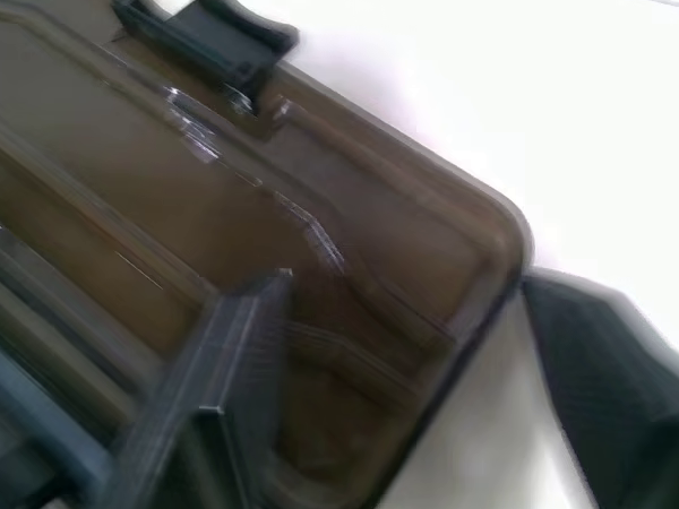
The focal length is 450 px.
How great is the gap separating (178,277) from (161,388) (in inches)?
1.61

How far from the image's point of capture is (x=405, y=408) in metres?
0.088

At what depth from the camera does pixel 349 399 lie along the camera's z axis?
89mm

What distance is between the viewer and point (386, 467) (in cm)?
8.4

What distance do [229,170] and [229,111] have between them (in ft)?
0.059

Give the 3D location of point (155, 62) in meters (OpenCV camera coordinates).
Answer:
(-0.050, -0.053, 0.122)

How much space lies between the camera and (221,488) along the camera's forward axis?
0.207 ft

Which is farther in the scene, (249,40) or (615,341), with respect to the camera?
(249,40)

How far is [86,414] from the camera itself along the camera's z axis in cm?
8.3

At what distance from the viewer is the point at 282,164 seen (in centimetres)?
11.0

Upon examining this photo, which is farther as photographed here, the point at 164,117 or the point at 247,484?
the point at 164,117

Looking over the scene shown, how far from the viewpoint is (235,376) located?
2.41 inches

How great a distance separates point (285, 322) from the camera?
0.087 meters

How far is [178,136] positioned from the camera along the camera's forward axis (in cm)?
11.3

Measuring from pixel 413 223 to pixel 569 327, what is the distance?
4.1cm

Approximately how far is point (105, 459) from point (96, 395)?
1.5cm

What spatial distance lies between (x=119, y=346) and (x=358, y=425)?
0.052 metres

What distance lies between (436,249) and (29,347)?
8.8 centimetres

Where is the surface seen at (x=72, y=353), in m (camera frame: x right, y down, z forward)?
(-0.054, 0.020, 0.090)

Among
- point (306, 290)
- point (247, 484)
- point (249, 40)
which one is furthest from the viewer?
point (249, 40)

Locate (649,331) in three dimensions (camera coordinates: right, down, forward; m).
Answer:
(0.049, 0.012, 0.070)

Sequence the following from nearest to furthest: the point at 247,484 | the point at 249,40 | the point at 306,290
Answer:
the point at 247,484, the point at 306,290, the point at 249,40

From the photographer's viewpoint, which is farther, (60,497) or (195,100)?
(195,100)
